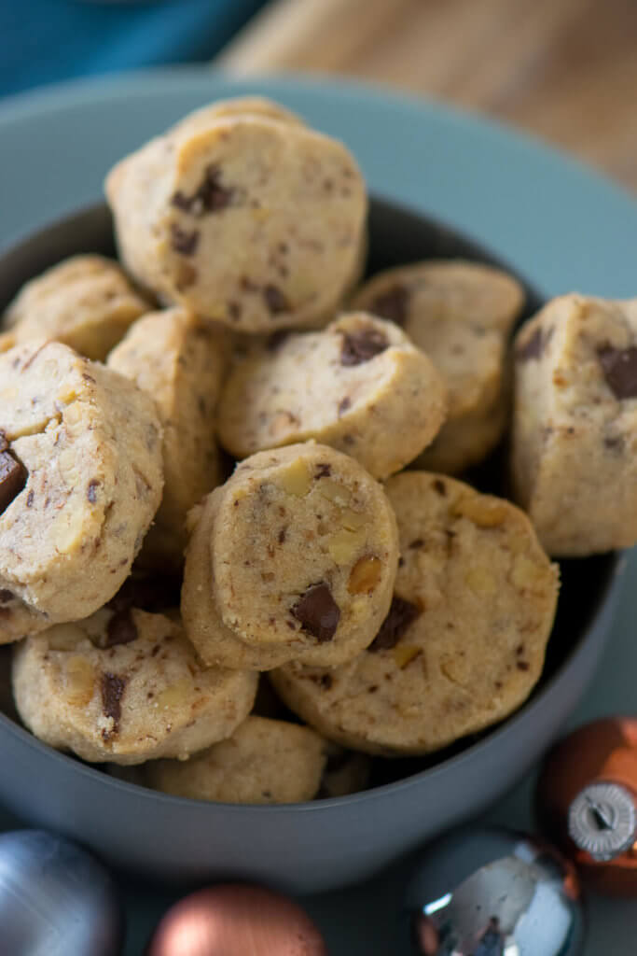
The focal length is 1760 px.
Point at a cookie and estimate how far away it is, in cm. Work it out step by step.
Location: (438, 629)
Edges: (361, 750), (516, 509)
Apparent size = √((516 − 361)² + (750 − 509)²) = 287 px
Physical size ≈ 4.0 cm
Distance from the camera = focal length × physical size / apparent size = 1760 × 4.0 / 287 = 24.5 cm
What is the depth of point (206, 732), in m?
0.23
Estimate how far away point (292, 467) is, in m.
0.23
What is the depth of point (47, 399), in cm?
23.2
